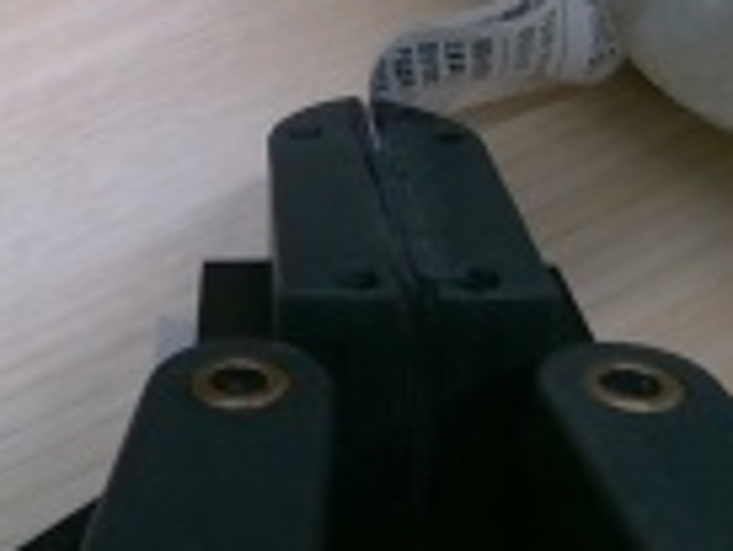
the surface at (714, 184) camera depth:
13cm.
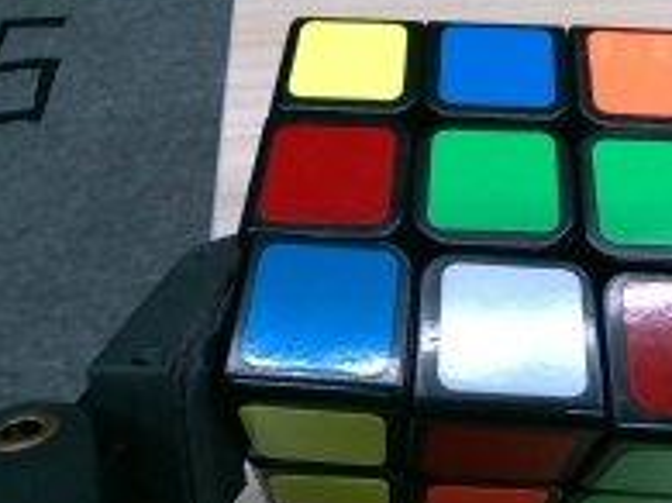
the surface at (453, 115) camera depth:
8cm.
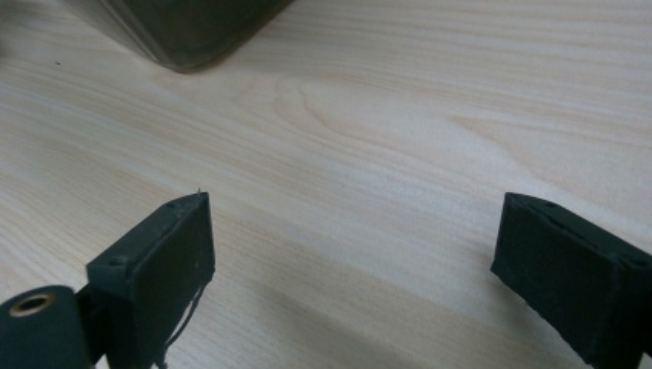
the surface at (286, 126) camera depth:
15cm.
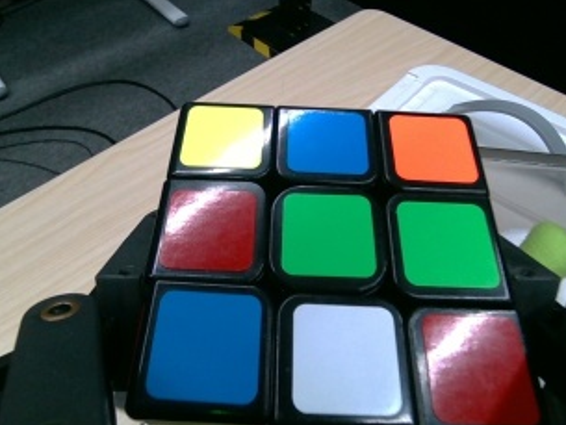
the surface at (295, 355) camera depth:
6cm.
